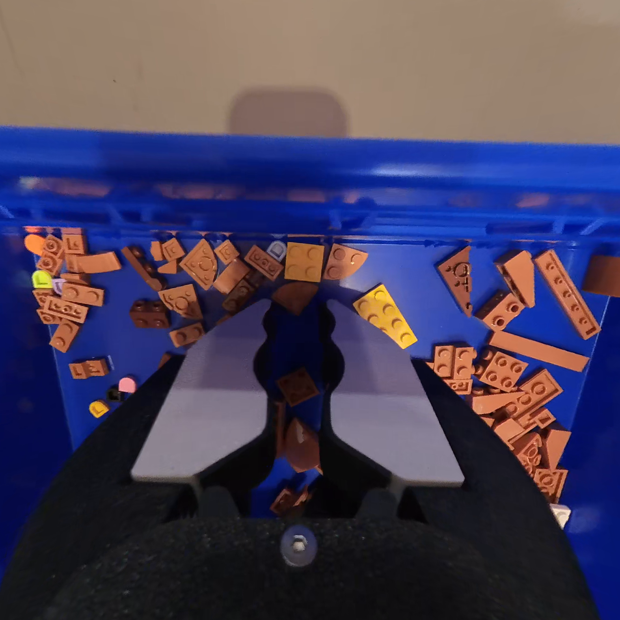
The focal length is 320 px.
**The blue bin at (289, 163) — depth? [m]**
I'd say 0.042 meters.

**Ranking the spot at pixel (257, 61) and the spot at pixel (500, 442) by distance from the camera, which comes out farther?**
The farther one is the spot at pixel (257, 61).

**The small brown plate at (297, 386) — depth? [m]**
0.152 meters.

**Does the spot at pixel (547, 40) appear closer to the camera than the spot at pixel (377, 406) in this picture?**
no

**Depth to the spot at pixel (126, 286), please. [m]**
The spot at pixel (126, 286) sits about 0.144 meters away.

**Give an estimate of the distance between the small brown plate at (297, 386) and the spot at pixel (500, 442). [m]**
Best guess: 0.095 meters.

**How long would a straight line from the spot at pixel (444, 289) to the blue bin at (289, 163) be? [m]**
Straight line: 0.123 meters.

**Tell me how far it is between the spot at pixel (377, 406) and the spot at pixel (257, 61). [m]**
My estimate is 0.135 meters.

